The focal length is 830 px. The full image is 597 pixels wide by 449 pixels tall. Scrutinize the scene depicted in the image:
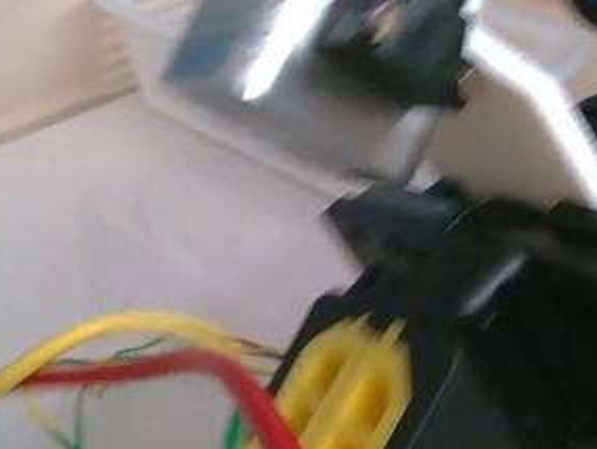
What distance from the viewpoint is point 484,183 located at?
0.162m

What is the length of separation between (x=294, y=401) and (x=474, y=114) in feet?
0.227

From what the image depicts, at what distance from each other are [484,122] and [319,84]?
0.035 meters

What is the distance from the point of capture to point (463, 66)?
135mm

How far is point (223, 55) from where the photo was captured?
13.5cm

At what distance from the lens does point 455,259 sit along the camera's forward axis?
15.6 centimetres

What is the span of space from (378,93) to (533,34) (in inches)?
24.34

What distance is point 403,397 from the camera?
145 mm

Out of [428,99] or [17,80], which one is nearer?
[428,99]

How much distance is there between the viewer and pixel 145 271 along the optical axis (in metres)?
0.550

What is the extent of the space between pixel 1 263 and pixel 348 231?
1.335 feet

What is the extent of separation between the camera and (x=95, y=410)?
45.1 centimetres

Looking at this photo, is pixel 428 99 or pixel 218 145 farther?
pixel 218 145

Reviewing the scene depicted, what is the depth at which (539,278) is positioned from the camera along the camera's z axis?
14.9 centimetres

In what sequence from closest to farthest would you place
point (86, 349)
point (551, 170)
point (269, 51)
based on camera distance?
point (269, 51)
point (551, 170)
point (86, 349)

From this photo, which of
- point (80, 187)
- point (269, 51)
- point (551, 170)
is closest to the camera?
point (269, 51)

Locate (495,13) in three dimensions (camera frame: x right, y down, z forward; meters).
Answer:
(0.175, -0.187, 0.722)

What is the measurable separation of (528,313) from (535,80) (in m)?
0.042

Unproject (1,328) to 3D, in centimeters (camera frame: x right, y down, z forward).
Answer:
(-17.5, 6.1, 49.6)

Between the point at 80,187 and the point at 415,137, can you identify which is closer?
the point at 415,137

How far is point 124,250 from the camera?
566 mm

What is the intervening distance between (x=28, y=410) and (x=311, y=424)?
12.85 inches

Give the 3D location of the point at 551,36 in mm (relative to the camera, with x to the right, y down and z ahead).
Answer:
(216, -160, 692)
